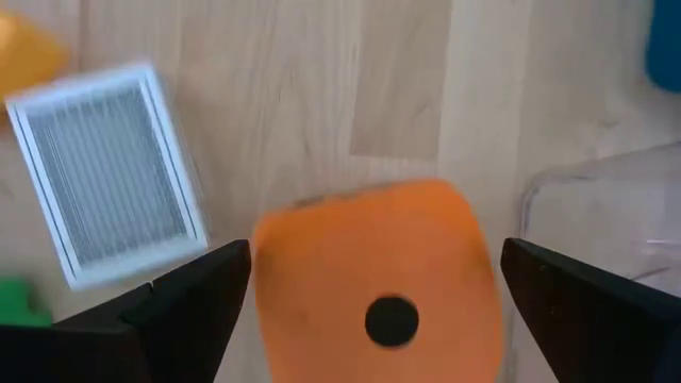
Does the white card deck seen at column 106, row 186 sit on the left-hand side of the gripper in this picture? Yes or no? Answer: yes
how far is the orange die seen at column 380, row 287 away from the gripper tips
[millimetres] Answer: approximately 12 mm
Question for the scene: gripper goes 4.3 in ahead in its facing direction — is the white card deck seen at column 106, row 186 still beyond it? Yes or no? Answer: no
